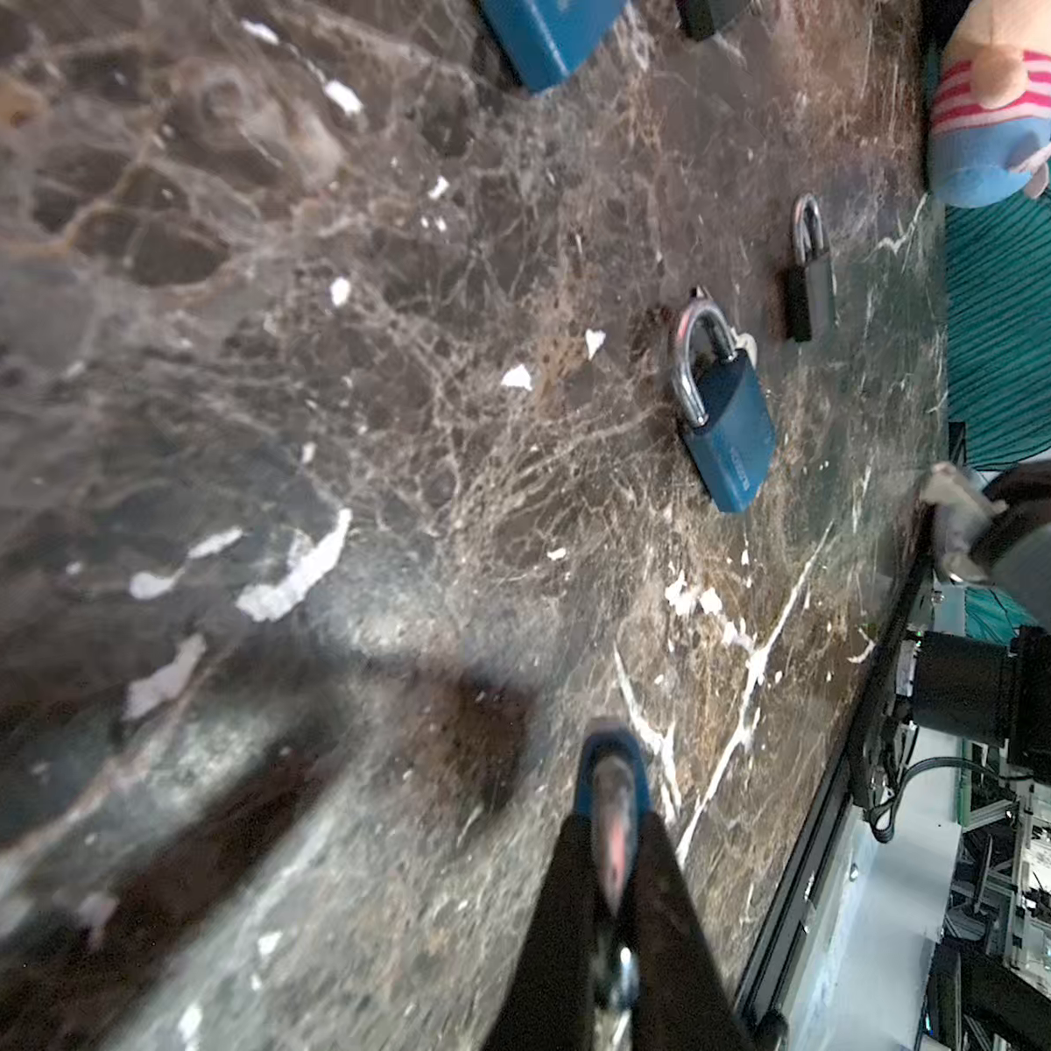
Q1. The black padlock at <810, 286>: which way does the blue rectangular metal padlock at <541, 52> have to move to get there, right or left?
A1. right

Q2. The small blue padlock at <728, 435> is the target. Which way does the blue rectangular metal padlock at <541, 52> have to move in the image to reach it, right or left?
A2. right

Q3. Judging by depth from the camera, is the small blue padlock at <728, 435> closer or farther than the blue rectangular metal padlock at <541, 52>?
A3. farther

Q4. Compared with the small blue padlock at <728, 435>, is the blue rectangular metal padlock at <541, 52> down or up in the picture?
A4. up

